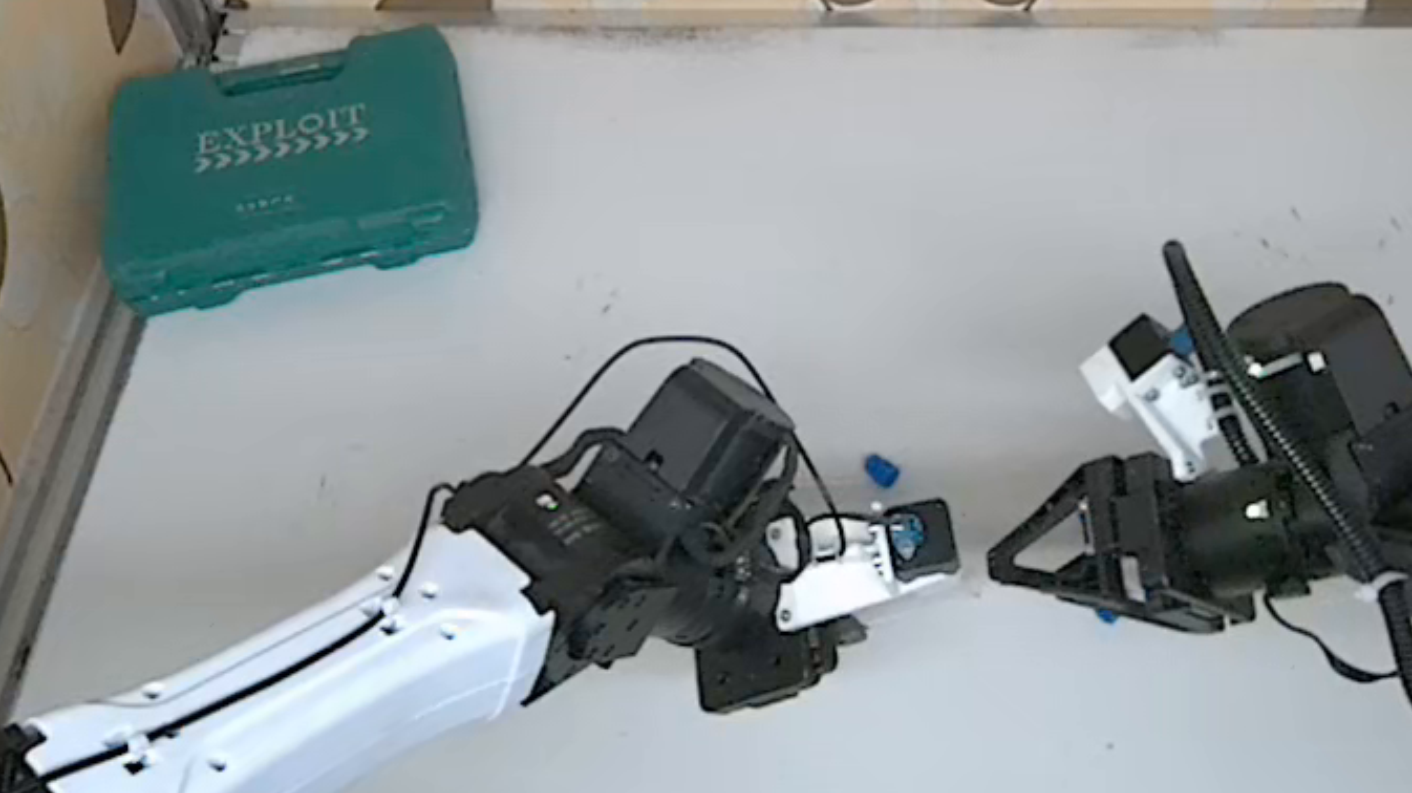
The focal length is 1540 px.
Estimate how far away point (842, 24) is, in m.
1.264
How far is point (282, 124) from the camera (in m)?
1.092
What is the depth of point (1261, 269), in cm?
108.6
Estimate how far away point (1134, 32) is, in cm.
122.5
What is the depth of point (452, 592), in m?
0.564
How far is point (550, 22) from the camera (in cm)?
124.1
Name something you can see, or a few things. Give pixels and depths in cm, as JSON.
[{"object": "green plastic tool case", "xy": [244, 168], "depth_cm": 107.4}]
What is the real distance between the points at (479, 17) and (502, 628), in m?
0.762
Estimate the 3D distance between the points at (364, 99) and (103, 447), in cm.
29.1
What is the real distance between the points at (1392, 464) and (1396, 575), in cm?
5.8
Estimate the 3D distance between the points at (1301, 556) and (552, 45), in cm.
73.8
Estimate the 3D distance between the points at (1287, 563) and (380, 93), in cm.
73.0
